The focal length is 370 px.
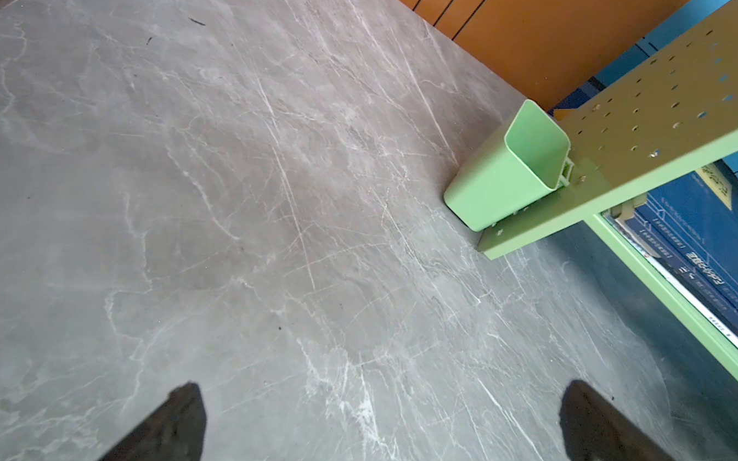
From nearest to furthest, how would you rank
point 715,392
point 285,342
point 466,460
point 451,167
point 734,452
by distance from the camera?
point 285,342, point 466,460, point 451,167, point 734,452, point 715,392

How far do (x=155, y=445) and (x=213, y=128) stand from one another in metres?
0.262

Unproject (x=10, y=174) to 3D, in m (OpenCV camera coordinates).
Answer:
(-0.212, -0.032, 0.227)

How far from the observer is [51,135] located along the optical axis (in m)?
0.244

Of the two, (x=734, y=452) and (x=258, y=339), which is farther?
(x=734, y=452)

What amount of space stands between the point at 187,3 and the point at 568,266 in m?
0.492

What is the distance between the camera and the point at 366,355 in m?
0.293

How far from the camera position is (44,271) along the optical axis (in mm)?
220

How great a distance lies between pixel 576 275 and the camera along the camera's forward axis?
456 millimetres

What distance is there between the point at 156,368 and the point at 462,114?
40.3 centimetres

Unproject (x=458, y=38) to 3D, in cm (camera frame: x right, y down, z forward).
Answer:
(13.7, -27.5, 53.2)

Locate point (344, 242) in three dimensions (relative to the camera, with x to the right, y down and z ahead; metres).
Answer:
(-0.021, 0.008, 0.318)

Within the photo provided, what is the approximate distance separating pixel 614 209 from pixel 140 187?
355mm

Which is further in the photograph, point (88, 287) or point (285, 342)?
point (285, 342)

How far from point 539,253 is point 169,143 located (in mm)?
396

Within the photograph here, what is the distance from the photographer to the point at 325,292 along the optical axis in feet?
0.969

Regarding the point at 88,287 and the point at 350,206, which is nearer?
the point at 88,287

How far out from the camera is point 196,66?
0.310 metres

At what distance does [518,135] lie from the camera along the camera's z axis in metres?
0.357

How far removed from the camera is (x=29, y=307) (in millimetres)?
213

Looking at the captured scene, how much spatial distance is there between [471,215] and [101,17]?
1.170 ft

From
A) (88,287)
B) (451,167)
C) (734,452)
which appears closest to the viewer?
(88,287)

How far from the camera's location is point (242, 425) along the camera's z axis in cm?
24.2
